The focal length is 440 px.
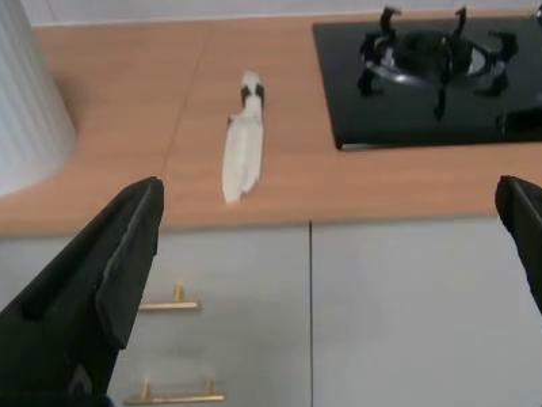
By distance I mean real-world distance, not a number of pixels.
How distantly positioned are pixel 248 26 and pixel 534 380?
800mm

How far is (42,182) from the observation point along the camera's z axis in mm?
470

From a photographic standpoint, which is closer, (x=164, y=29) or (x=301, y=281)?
(x=301, y=281)

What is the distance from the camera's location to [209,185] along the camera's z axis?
44.9 centimetres

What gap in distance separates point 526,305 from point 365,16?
0.58 m

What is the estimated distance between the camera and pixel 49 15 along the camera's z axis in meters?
0.87

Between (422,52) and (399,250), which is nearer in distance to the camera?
(399,250)

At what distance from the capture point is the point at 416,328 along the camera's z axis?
0.57m

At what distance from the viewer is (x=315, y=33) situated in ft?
2.49

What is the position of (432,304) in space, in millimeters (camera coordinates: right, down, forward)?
(202, 126, 536)

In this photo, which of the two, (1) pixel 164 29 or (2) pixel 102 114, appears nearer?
(2) pixel 102 114

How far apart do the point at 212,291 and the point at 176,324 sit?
8.3 cm

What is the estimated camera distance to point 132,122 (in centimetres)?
55.7

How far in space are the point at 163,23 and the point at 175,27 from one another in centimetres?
3.4

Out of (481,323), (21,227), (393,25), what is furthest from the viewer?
(393,25)

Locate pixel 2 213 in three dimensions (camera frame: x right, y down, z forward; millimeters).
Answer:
(-252, 10, 433)

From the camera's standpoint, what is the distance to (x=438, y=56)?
24.27 inches

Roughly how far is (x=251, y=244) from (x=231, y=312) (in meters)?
0.13

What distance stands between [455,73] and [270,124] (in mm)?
282

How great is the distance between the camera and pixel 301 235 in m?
0.44

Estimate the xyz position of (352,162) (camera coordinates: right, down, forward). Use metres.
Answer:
(0.089, -0.044, 0.467)

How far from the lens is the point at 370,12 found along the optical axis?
850 millimetres

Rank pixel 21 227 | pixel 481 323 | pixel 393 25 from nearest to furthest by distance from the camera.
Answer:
pixel 21 227 < pixel 481 323 < pixel 393 25
